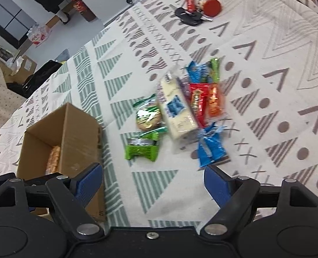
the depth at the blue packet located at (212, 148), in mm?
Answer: Estimated at 276 millimeters.
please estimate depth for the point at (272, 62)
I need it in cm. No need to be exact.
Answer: 30 centimeters or so.
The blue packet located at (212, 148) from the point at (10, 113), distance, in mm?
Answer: Around 987 millimeters.
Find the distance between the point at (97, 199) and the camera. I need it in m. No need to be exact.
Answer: I'd estimate 0.32 meters.
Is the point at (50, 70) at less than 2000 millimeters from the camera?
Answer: Yep.
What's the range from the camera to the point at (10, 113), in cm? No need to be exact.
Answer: Estimated at 87 centimeters.
